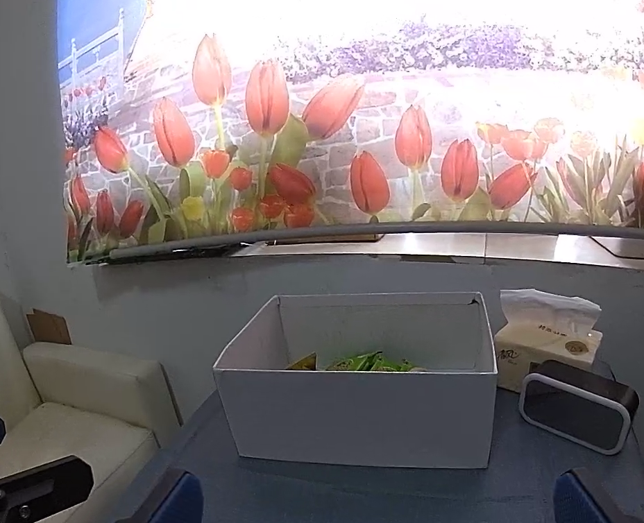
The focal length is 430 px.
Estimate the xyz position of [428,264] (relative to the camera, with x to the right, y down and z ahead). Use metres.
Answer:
(0.175, 0.003, 0.695)

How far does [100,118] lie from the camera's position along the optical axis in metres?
0.807

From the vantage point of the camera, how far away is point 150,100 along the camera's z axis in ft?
2.445

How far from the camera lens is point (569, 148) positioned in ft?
1.864

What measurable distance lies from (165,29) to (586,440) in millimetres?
935

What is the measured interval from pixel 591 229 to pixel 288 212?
1.661 ft

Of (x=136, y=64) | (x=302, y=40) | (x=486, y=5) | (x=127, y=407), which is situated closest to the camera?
(x=486, y=5)

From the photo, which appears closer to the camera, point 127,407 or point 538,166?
point 538,166

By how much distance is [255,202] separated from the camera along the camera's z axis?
29.38 inches

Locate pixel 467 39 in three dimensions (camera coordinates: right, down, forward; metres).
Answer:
(0.202, -0.348, 0.562)

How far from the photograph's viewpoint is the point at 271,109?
688 millimetres

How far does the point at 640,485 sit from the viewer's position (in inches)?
11.81

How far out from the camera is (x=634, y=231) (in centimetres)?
56.7

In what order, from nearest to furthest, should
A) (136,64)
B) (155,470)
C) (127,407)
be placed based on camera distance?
(155,470), (136,64), (127,407)

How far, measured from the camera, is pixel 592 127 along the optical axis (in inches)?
21.46

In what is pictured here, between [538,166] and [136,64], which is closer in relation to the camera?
[538,166]

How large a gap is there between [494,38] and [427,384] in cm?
51.8

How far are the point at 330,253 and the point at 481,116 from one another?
1.146 ft

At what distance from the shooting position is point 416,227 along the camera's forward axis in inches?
26.30

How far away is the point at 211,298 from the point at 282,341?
328 millimetres

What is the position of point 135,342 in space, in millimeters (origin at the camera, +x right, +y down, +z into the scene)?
(-487, 187, 1023)

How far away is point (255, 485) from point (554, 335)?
40.1 centimetres

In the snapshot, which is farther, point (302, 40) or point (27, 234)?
point (27, 234)
